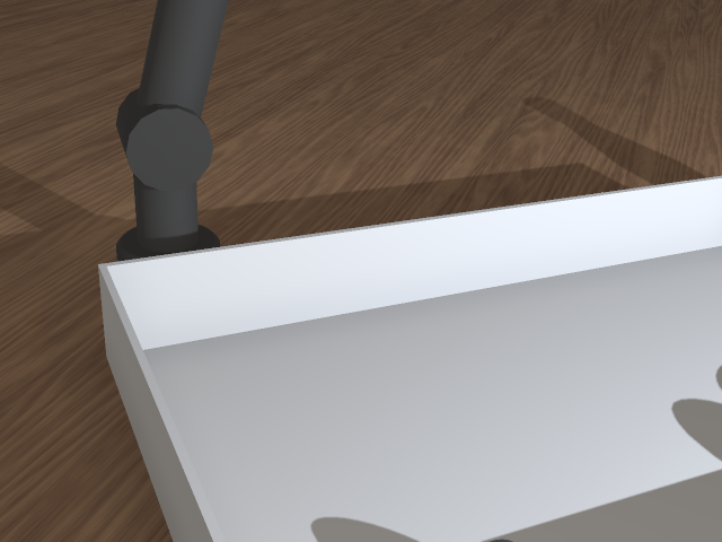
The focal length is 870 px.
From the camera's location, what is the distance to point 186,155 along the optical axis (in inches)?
25.92

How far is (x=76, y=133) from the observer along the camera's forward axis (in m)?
1.059

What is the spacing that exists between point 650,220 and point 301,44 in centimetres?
92.2

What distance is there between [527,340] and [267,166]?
432 mm

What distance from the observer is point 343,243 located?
663 millimetres

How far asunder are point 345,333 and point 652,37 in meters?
1.340

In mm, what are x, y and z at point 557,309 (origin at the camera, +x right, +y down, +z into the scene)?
(161, 32, 719)

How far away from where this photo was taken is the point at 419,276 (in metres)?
0.709

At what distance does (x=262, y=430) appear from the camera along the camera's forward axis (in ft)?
1.812

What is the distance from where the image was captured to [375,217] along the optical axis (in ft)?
2.876

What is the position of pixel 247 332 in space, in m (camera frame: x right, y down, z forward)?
(-0.087, 0.047, 0.658)

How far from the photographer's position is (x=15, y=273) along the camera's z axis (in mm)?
726

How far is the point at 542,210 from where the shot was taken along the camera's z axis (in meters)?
0.734

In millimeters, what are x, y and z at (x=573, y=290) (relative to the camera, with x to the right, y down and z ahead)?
(182, 17, 751)

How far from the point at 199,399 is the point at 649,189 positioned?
0.443 metres

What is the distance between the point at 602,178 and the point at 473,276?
1.151 feet

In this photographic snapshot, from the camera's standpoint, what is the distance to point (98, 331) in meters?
0.652

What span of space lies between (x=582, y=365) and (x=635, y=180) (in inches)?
17.12
